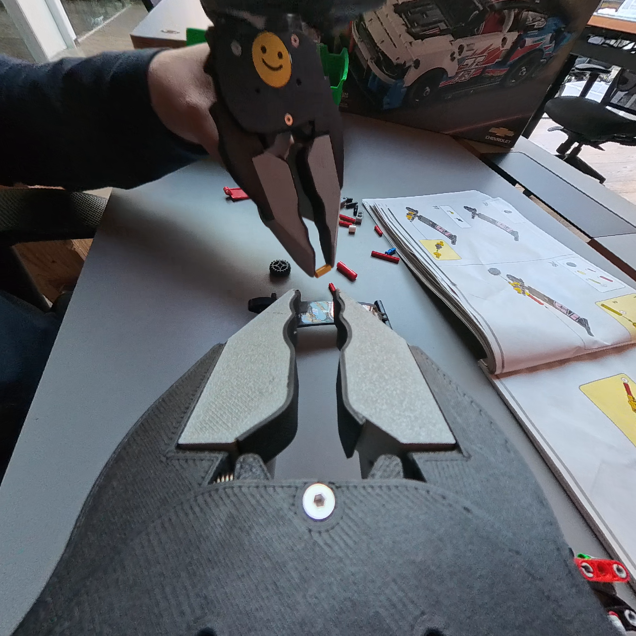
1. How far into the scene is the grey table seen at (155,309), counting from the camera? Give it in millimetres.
230 millimetres
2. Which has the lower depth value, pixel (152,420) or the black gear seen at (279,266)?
Pixel (152,420)
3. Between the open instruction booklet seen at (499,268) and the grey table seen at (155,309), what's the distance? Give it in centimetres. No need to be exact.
34 centimetres
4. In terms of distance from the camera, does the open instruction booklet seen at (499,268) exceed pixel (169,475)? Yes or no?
Yes
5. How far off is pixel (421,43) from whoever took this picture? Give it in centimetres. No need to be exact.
46 centimetres
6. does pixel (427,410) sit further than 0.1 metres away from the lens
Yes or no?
No
